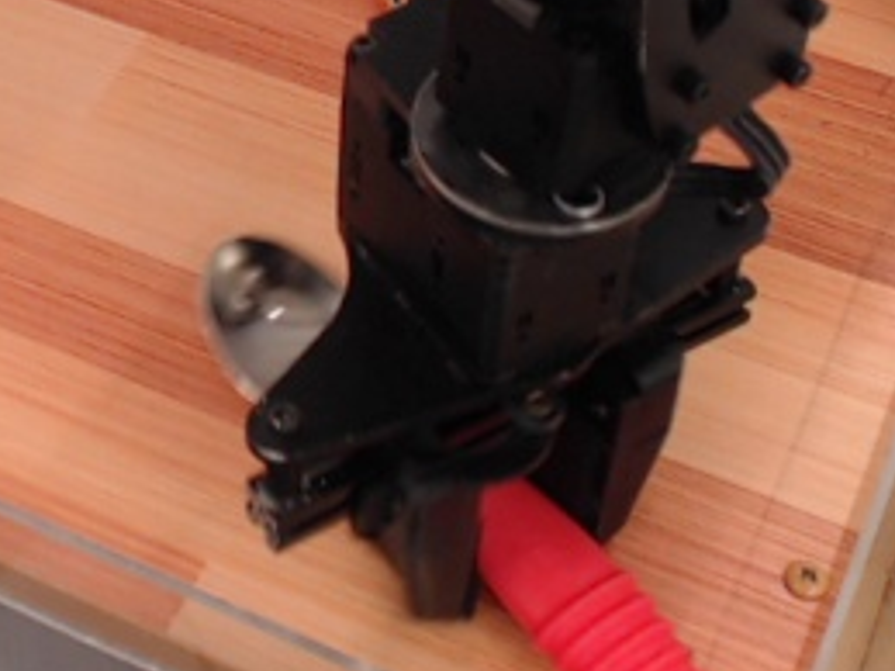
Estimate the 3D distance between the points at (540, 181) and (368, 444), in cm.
6.5
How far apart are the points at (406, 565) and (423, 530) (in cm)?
1.1
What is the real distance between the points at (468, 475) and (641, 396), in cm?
3.6
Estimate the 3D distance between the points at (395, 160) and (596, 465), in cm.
8.4
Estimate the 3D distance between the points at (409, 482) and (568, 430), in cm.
5.6
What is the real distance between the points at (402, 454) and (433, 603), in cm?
4.2
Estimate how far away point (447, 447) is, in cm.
35.7
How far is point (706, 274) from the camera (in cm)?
37.9
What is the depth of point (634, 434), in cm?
37.4
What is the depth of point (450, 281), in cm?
34.1
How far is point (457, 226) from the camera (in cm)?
33.1
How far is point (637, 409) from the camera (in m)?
0.37
